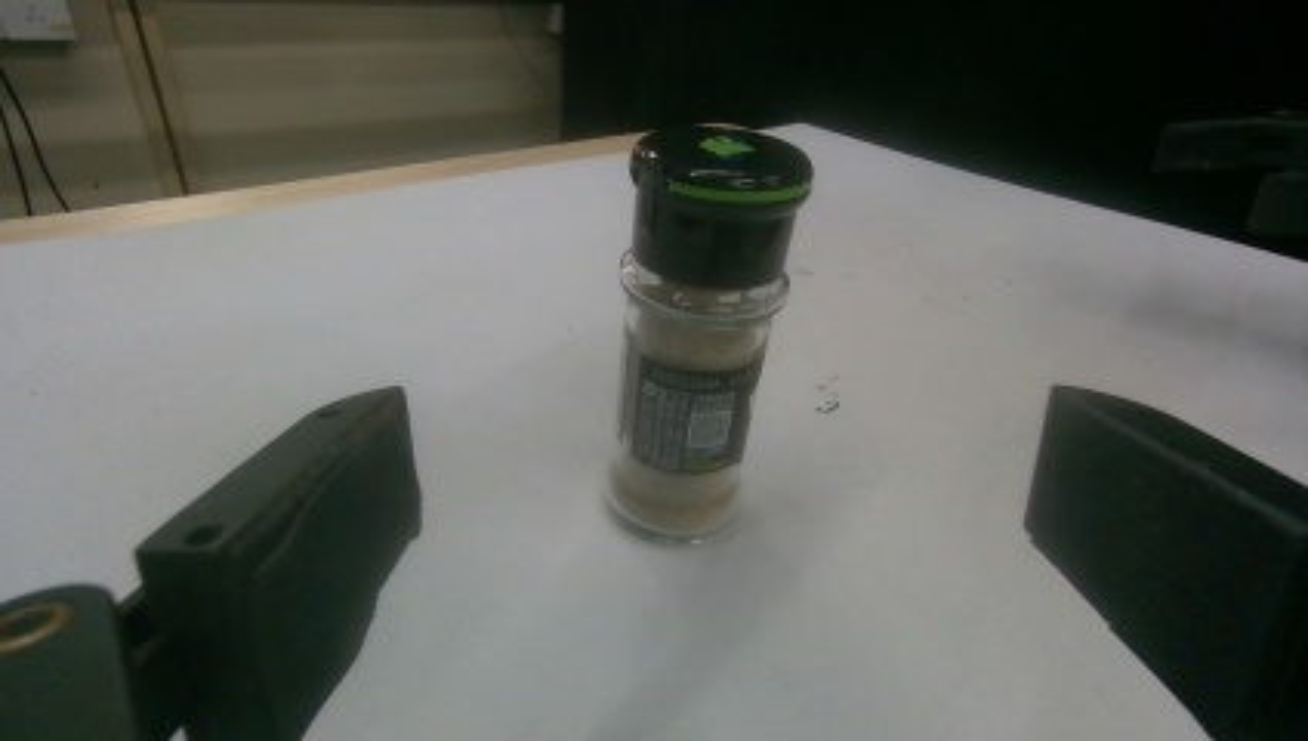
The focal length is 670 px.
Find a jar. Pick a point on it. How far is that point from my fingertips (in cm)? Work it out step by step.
Where the fingertips would meet: pixel (711, 415), depth ≈ 11.4 cm
Jar: pixel (701, 331), depth ≈ 15.5 cm
Ahead = object depth - fingertip depth = 15.5 - 11.4 = 4.1 cm
Right of the fingertips ≈ 0.1 cm
Down from the fingertips ≈ -1.6 cm
Straight-line distance = √(ahead² + right² + down²) = √(4.1² + 0.1² + (-1.6)²) = 4.4 cm
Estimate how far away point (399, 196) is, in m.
0.40
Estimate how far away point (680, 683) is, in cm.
15.9
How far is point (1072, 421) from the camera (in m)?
0.08
